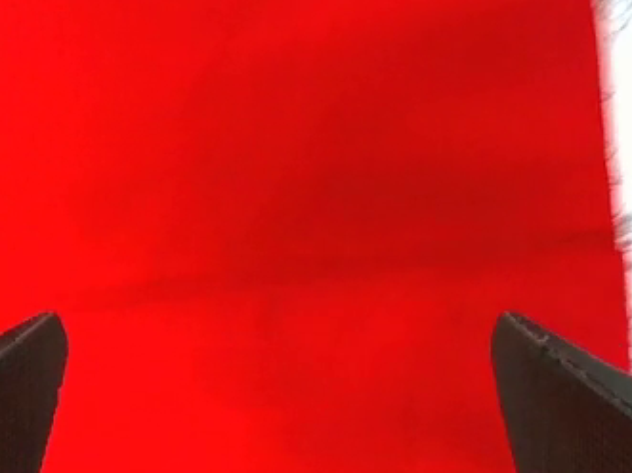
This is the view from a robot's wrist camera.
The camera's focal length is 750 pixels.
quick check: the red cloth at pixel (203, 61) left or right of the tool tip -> left
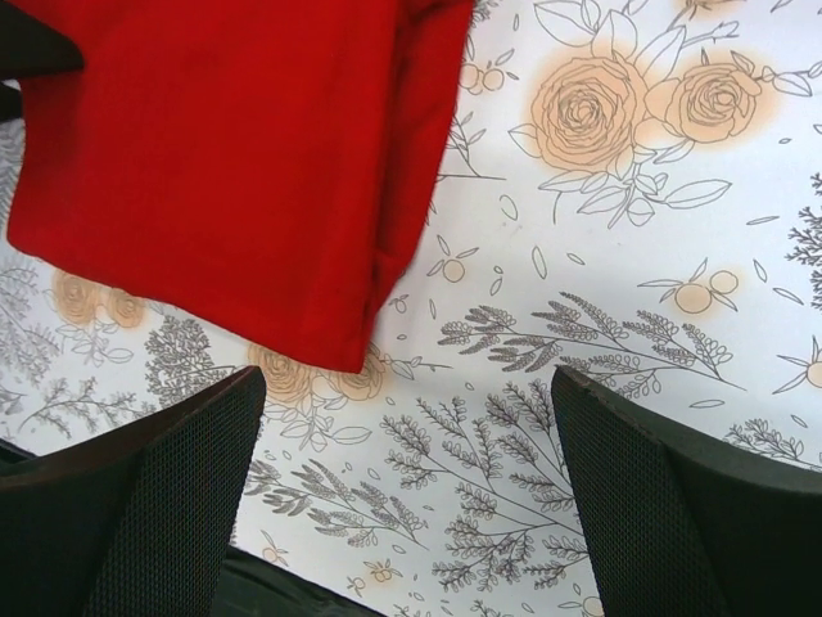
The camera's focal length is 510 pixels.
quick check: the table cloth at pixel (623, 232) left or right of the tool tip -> right
